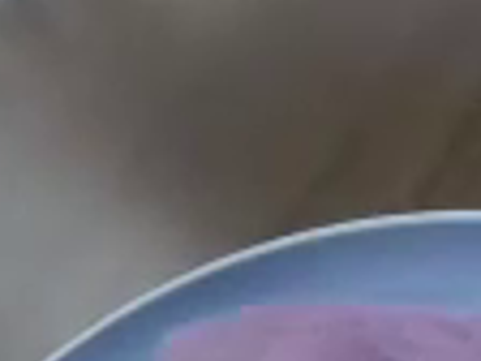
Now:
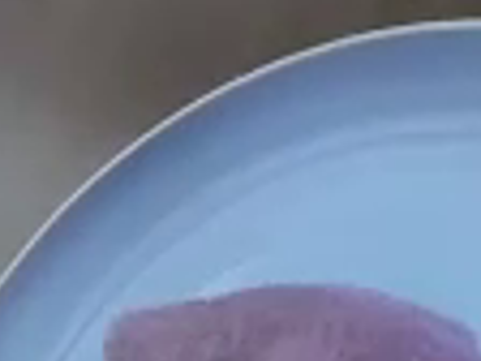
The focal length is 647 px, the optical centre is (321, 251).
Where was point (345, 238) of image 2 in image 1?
out of view
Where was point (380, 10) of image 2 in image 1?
[449, 142]
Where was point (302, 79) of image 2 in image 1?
[373, 233]
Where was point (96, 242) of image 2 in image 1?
out of view
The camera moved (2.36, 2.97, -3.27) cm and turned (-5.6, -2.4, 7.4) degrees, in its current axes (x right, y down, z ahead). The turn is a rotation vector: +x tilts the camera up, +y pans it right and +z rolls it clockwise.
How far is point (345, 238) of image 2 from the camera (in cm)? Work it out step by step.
In image 1: out of view, so can't triangulate
Estimated depth ≈ 18.3 cm
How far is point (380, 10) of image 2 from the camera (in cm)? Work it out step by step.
In image 1: (449, 142)
Lens distortion: too large to triangulate
Estimated depth ≈ 24.4 cm
